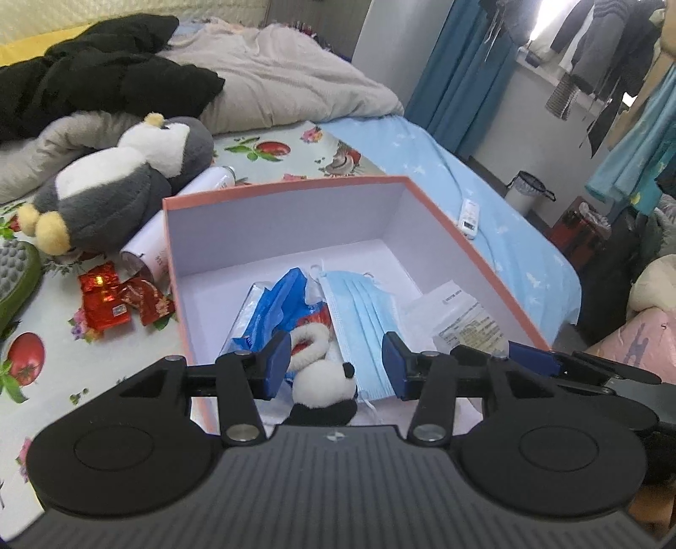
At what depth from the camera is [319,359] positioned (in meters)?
0.28

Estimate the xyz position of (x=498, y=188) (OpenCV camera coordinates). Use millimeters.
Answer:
(1164, -555, 2030)

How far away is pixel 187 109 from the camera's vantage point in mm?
457

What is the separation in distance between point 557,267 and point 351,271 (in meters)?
0.52

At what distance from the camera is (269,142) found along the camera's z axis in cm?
61.0

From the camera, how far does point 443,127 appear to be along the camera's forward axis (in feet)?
6.84

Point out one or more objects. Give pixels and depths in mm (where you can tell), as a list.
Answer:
- panda plush (323, 387): 251 mm
- pink box (444, 220): 367 mm
- glaring window (545, 16)

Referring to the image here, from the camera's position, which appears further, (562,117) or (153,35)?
(562,117)

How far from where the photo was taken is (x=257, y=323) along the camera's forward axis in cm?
27.7

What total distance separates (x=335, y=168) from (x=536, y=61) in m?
1.41

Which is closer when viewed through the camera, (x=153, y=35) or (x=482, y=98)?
(x=153, y=35)

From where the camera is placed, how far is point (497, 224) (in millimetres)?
630

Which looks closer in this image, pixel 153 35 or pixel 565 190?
pixel 153 35

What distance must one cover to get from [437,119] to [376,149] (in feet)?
5.92

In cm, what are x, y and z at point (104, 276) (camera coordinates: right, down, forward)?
(-27.7, 1.3, 30.2)

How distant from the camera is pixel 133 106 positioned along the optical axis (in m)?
0.40

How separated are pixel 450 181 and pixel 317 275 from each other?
1.535ft

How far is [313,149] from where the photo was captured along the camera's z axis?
62.9 cm
